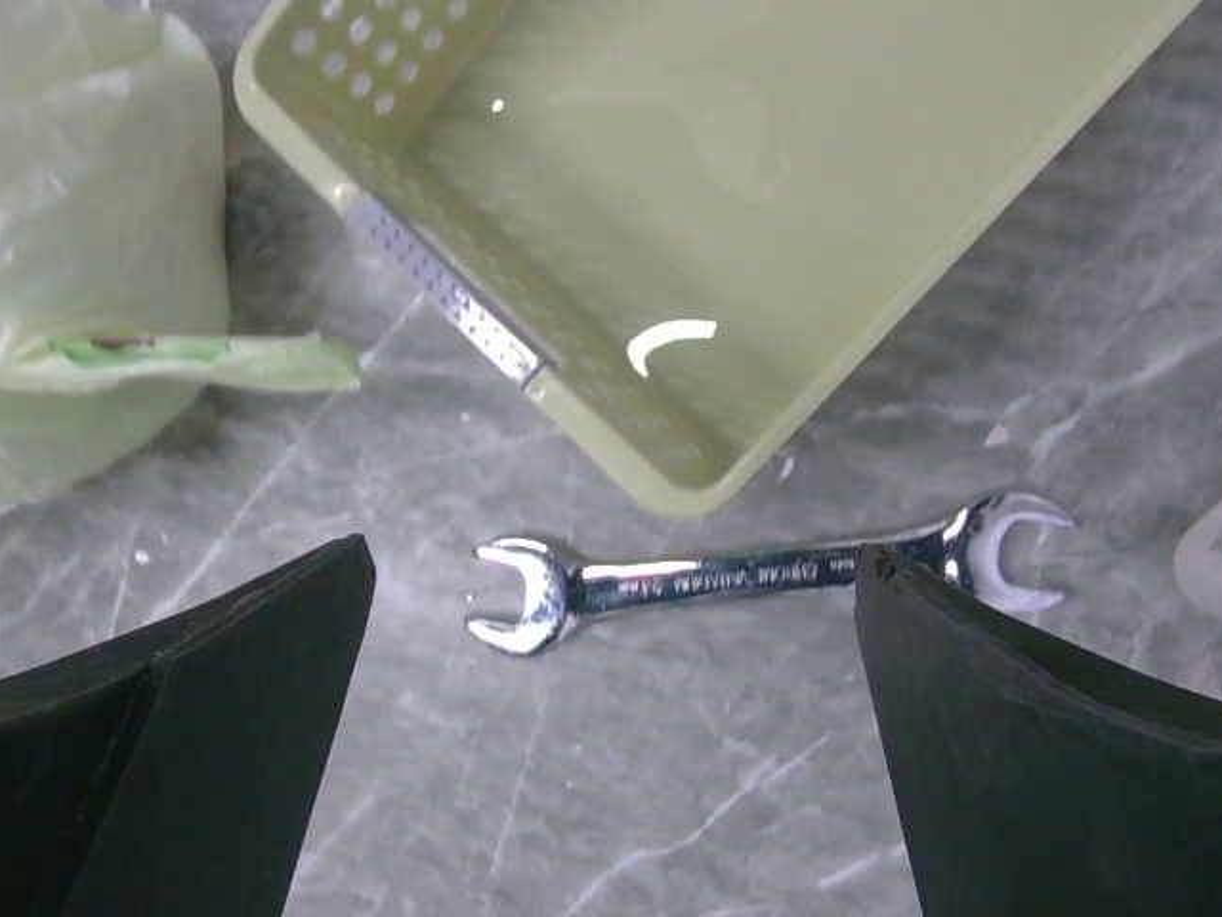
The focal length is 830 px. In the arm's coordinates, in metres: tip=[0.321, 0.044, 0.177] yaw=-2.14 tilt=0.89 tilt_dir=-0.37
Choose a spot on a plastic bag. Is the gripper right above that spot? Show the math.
Plastic bag: at (23, 277)
Where the gripper would land: (690, 522)
Error right in the image ≈ -0.218 m
Error up in the image ≈ 0.075 m
Image right, in the arm's axes = (cos(yaw), sin(yaw)) = (cos(-2.14), sin(-2.14)) = (-0.539, -0.842)
Image up, in the arm's axes = (-sin(yaw), cos(yaw)) = (0.842, -0.539)
Move = error right × image right + error up × image up = -0.218 × (-0.539, -0.842) + 0.075 × (0.842, -0.539) = (0.181, 0.143) m
New position = tip + move = (0.321, 0.044) + (0.181, 0.143) = (0.502, 0.187) m
Distance to move = √(0.181² + 0.143²) = 0.231 m
Lined up (within 0.02 m)? 0.231 ≥ 0.02, so no
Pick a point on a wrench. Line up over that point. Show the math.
Wrench: at (579, 591)
Where the gripper would land: (690, 522)
Error right in the image ≈ -0.058 m
Error up in the image ≈ -0.035 m
Image right, in the arm's axes = (cos(yaw), sin(yaw)) = (cos(-2.14), sin(-2.14)) = (-0.539, -0.842)
Image up, in the arm's axes = (-sin(yaw), cos(yaw)) = (0.842, -0.539)
Move = error right × image right + error up × image up = -0.058 × (-0.539, -0.842) + (-0.035) × (0.842, -0.539) = (0.002, 0.068) m
New position = tip + move = (0.321, 0.044) + (0.002, 0.068) = (0.323, 0.112) m
Distance to move = √(0.002² + 0.068²) = 0.068 m
Lined up before moving (within 0.02 m)? 0.068 ≥ 0.02, so no
